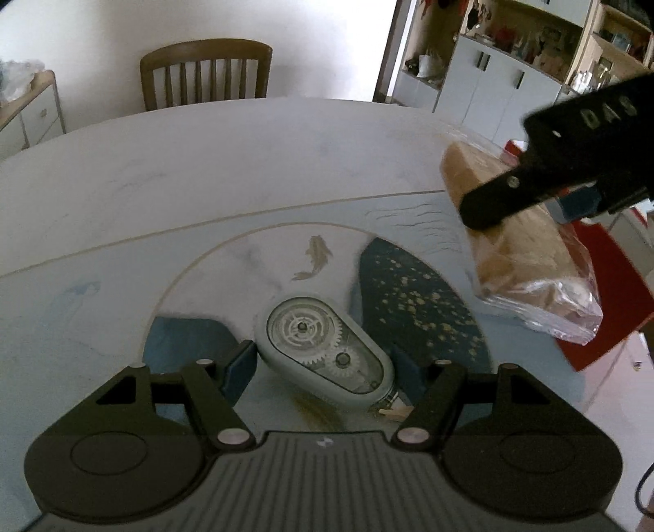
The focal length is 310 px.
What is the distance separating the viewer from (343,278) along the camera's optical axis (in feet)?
0.734

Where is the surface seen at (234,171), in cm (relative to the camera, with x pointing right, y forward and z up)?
(-9.2, 29.6, 10.4)

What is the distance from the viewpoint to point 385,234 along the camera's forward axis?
26.9 centimetres

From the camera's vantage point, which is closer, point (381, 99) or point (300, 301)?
point (300, 301)

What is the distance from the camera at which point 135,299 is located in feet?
0.612

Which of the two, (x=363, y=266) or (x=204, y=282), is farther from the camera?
(x=363, y=266)

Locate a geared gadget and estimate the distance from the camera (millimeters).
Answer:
[327,348], 134 millimeters

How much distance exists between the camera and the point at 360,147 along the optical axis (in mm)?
371

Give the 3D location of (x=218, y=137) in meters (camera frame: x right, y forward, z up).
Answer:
(-0.132, 0.338, 0.166)

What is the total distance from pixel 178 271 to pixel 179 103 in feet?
3.211

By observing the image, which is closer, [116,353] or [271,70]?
[116,353]

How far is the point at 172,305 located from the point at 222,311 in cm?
3.6

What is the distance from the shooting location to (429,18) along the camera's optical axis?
1977 millimetres

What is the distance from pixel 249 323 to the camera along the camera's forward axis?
7.45 inches

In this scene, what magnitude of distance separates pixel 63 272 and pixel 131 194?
10.5cm

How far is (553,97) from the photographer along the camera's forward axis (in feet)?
4.163

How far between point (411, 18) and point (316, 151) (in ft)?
9.336

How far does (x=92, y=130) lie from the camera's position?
0.334 m
